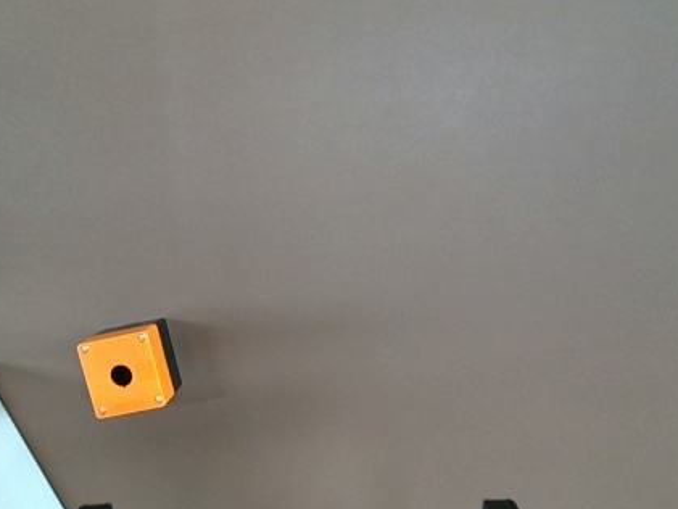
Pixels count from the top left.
How distant is the surface at (643, 274) from the surface at (380, 195)? Reply in plain English.
=> The distance of the surface at (380, 195) from the surface at (643, 274) is about 28.2 cm.
How distant is the surface at (500, 229) from the surface at (50, 485)? Reply in plain English.
=> The distance of the surface at (50, 485) from the surface at (500, 229) is about 56.0 cm.
How distant is the surface at (313, 157) from the surface at (627, 384)? Reply in plain English.
=> The distance of the surface at (627, 384) from the surface at (313, 157) is about 40.6 cm.
